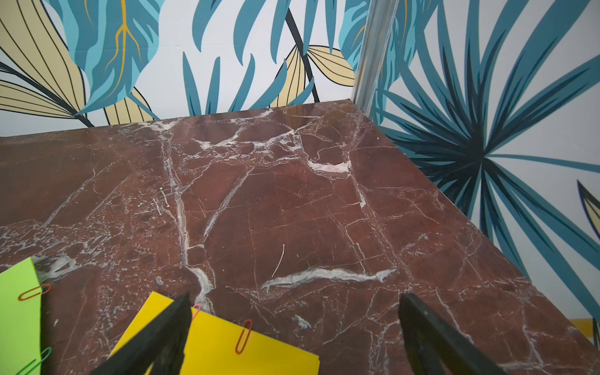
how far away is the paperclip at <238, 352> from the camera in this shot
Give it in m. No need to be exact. 0.16 m
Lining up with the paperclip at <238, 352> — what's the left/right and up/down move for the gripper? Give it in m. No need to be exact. 0.04 m left, 0.09 m down
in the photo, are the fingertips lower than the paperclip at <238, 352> no
